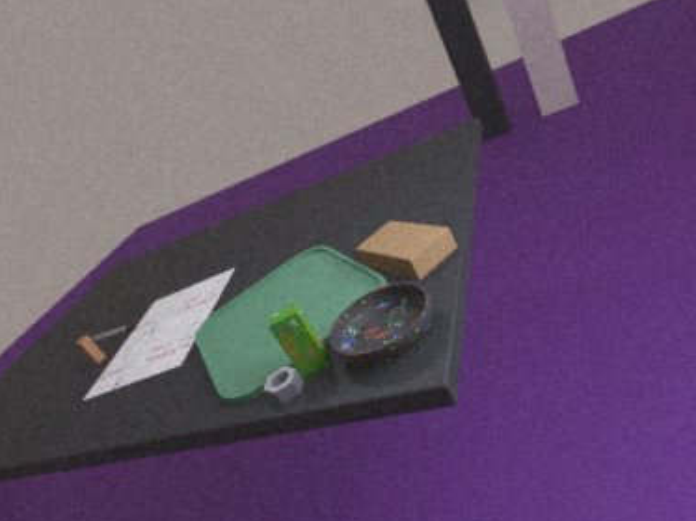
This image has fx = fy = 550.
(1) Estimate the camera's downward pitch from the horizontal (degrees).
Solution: 24 deg.
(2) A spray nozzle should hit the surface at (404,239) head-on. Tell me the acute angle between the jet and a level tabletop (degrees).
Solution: 90 deg.
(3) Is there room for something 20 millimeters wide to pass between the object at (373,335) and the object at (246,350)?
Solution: No.
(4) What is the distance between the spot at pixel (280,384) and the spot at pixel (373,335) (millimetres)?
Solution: 125 millimeters.
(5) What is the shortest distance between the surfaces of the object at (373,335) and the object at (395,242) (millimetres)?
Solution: 46 millimeters.
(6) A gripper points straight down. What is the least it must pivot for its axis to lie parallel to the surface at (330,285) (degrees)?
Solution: 90 deg.
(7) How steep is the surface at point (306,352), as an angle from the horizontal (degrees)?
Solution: 90 deg.
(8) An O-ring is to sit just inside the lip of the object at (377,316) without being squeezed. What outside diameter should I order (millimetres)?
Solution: 118 millimeters.
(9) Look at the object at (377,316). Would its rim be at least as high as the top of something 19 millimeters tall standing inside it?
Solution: Yes.
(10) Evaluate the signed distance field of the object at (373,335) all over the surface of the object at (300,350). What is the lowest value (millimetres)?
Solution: 16 millimeters.
